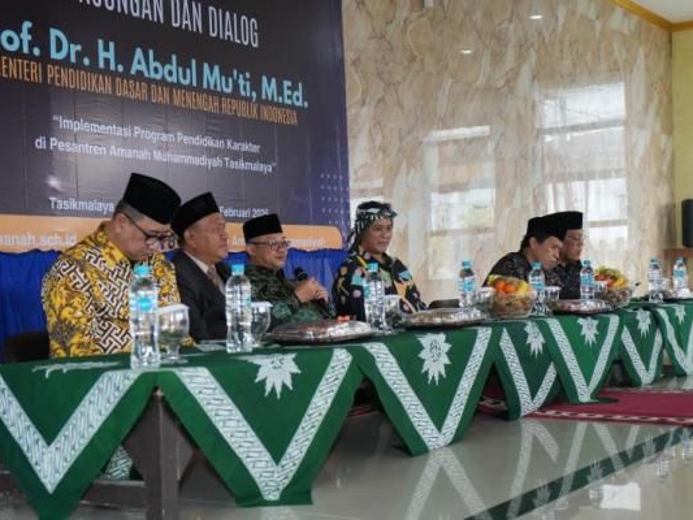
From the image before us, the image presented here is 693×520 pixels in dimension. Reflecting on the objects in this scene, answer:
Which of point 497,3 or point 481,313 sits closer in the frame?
point 481,313

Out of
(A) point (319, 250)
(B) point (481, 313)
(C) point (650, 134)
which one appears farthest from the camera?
(C) point (650, 134)

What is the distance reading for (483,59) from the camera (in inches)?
364

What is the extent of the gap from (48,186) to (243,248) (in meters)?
1.46

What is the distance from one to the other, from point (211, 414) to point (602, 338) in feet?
8.86

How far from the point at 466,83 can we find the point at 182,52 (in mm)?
3823

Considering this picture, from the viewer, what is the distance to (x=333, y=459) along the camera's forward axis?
12.4ft

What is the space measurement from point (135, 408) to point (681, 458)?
195cm

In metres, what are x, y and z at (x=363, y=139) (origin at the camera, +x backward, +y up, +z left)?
(-7.62, 0.88, -0.12)

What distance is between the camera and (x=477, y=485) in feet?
10.5

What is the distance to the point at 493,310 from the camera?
4476mm

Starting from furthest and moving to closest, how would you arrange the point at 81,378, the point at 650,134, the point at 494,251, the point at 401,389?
1. the point at 650,134
2. the point at 494,251
3. the point at 401,389
4. the point at 81,378

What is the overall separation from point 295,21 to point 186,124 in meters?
1.33

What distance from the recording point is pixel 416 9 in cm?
829

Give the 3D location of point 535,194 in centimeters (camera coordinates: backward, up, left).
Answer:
(-1024, 64, -184)

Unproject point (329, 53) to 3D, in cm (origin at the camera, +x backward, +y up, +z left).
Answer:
(-691, 136, 11)

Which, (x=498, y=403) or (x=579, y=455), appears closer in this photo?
(x=579, y=455)

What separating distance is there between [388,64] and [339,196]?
148cm

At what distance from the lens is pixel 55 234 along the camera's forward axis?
4867 millimetres

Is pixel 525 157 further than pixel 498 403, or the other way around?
pixel 525 157

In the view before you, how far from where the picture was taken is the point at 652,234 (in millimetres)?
12803

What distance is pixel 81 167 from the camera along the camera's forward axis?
16.5 feet

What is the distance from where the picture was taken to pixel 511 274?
5612 mm
